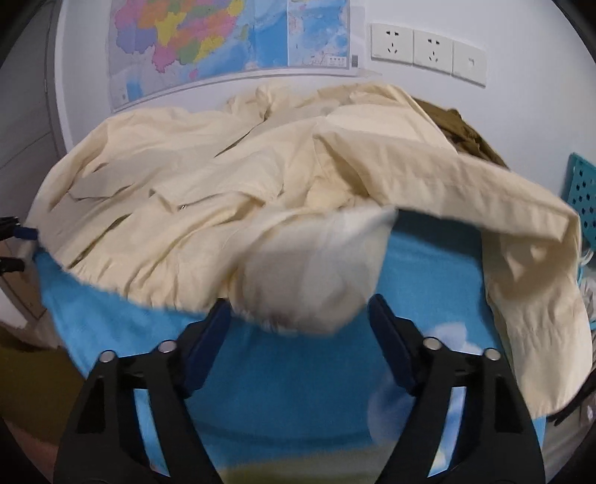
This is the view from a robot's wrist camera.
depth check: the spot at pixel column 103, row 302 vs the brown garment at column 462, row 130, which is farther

Farther: the brown garment at column 462, row 130

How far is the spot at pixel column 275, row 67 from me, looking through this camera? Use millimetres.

Approximately 397 millimetres.

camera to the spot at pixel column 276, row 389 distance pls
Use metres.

About 0.105 metres from the camera.

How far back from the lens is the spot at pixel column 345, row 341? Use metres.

I'd say 0.123 metres.

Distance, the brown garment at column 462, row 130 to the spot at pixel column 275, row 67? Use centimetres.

Around 39.8 centimetres, point to point.

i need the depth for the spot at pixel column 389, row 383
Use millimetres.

101 millimetres or so.

